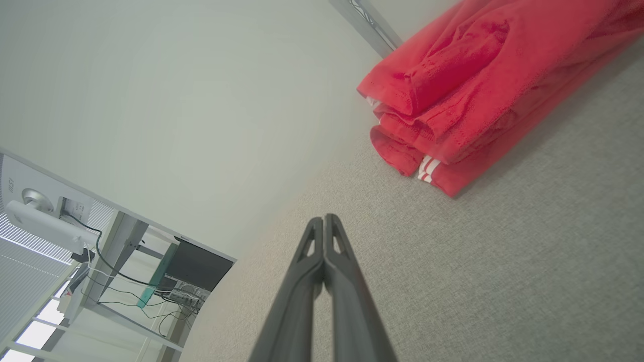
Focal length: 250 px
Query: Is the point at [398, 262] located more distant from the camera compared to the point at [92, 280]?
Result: No
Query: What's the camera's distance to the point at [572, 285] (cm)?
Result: 12.4
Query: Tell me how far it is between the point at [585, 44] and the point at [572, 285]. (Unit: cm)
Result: 16.8
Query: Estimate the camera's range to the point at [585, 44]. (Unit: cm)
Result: 16.2
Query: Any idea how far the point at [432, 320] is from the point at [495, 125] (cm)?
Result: 14.8
